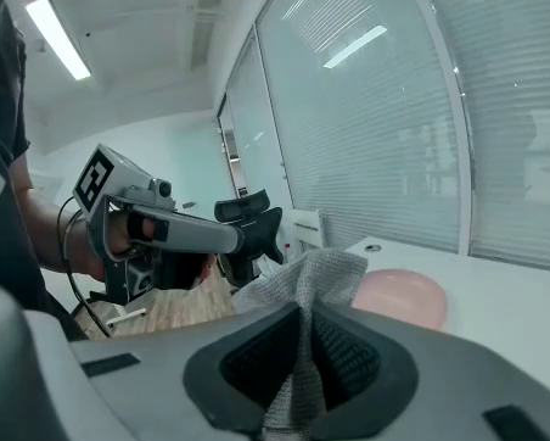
Estimate the distance between the camera and the cloth at 307,295. In centimetres, please.
approximately 10.8 centimetres
Estimate the distance between the camera and point 325,238. In centimetres, please.
approximately 105.9 centimetres
Estimate the distance between the camera and point 167,107. In centimetres, please.
approximately 234.1 centimetres
Estimate the distance between the camera and point 442,271. In centimetres, please.
approximately 37.3 centimetres
Estimate the distance between the camera and point 155,307. In centimetres, please.
approximately 191.8 centimetres
Estimate the distance between the camera and point 324,161. In centimetres, please.
approximately 86.9 centimetres
Please report the distance between the lens and point 342,262. In centimetres, please.
approximately 11.2 centimetres
From where this photo was taken, how far away is point 383,73 in centimetres?
approximately 44.3 centimetres
